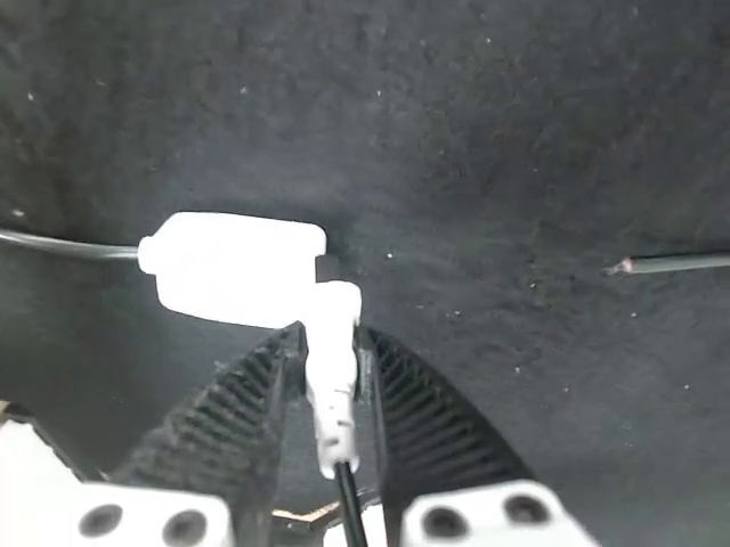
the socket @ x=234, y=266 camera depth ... 6.3 in
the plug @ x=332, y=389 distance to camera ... 4.6 in
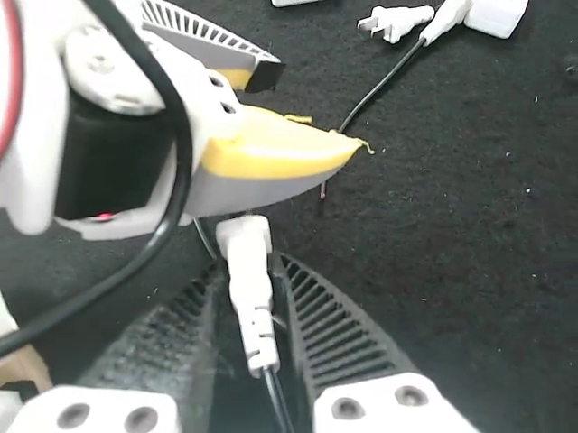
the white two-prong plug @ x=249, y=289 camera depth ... 4.5 in
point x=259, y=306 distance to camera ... 4.4 in
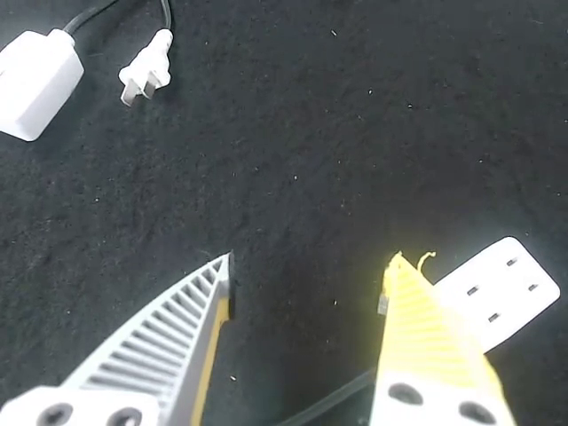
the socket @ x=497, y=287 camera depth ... 6.2 in
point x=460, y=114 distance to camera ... 8.7 in
